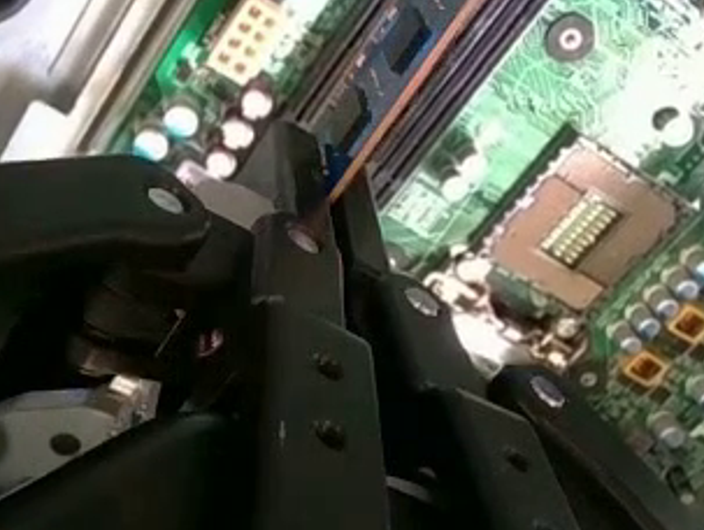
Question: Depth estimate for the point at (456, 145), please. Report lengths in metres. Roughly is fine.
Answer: 0.24 metres, roughly.

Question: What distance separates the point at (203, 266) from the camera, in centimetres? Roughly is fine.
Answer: 11 centimetres.

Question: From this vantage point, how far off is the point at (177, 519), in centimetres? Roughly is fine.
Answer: Its depth is about 7 centimetres.

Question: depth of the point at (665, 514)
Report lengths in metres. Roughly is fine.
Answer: Around 0.11 metres.

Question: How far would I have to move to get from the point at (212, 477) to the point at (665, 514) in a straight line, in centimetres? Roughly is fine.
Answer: About 5 centimetres.

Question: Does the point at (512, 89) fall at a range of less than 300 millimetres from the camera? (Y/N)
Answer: Y

